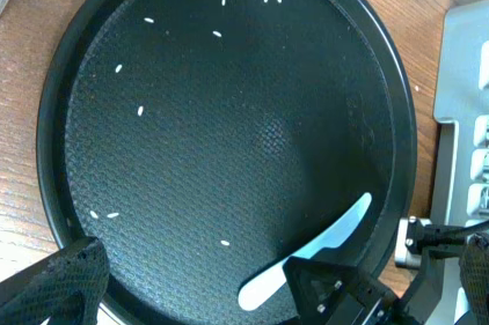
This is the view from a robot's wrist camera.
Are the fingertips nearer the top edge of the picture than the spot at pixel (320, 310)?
Yep.
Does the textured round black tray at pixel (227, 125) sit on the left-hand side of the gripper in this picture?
Yep.
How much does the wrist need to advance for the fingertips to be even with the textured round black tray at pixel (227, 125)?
Around 0.216 m.
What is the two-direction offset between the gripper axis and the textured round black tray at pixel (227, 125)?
0.049 m left, 0.071 m down.
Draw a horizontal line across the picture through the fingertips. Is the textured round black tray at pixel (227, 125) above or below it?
Above.
